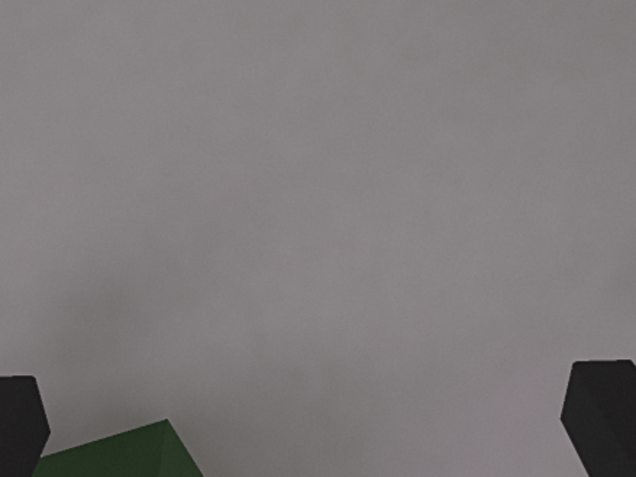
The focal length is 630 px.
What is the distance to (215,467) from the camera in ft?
0.366

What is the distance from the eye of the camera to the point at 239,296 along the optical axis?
9.3cm

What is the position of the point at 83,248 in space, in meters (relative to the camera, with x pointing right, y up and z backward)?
(-0.033, -0.001, -0.087)

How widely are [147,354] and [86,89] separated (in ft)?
0.138

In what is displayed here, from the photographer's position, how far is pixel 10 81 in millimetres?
74

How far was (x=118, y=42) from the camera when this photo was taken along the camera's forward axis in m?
0.073

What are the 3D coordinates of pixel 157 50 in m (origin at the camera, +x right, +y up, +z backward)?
(-0.019, 0.022, -0.074)

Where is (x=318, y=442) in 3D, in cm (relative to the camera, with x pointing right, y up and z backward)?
(0.0, -3.5, -11.1)

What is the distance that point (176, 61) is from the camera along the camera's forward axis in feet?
0.245

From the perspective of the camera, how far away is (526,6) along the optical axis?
0.246 ft

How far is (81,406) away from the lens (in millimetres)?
102

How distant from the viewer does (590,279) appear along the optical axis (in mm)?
97

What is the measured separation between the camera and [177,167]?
0.268 ft
